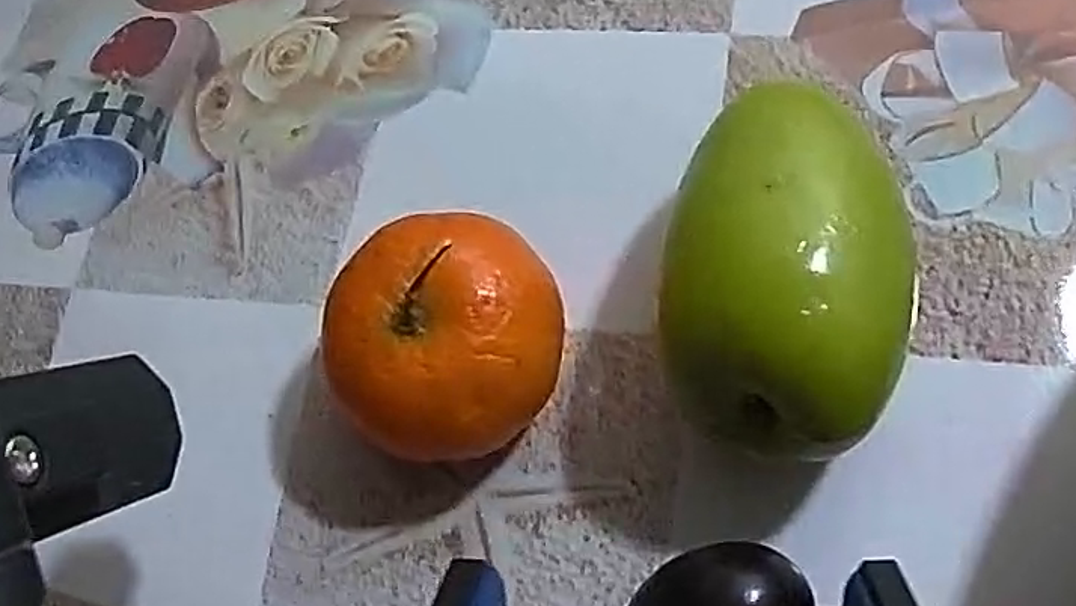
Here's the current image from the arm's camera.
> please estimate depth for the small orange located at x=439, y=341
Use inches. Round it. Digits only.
5
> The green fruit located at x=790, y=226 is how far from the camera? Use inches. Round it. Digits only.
5
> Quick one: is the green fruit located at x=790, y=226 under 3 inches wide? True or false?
true
